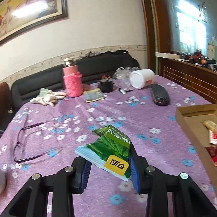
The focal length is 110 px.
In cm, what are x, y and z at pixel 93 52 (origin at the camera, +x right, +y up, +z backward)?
(-22.3, 80.1, -148.9)

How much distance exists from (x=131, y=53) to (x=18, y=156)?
1.866m

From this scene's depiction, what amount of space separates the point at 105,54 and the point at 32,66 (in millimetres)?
1079

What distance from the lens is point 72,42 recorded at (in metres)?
1.365

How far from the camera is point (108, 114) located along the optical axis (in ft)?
1.170

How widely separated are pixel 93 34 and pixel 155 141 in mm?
1662

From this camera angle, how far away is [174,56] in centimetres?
108.9

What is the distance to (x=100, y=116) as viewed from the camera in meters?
0.349

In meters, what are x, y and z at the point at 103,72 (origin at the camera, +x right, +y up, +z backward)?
(-0.070, 0.465, -1.438)

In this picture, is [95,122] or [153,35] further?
[153,35]

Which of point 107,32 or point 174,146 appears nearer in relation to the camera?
point 174,146

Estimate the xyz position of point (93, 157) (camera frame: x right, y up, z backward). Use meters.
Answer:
(-0.012, -0.040, -0.087)

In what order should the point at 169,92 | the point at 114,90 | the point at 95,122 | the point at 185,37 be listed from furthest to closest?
1. the point at 185,37
2. the point at 114,90
3. the point at 169,92
4. the point at 95,122

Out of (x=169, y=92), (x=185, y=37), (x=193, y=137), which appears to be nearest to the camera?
(x=193, y=137)

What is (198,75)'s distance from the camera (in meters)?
0.766

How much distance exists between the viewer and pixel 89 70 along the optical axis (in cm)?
139.6

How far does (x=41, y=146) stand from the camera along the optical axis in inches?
10.21

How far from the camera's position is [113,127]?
0.115 metres

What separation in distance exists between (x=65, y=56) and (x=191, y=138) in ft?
5.472

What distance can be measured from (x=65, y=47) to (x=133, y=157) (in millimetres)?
1689

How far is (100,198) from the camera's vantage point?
0.479 ft

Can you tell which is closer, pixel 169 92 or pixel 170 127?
pixel 170 127

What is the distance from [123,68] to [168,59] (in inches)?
23.92
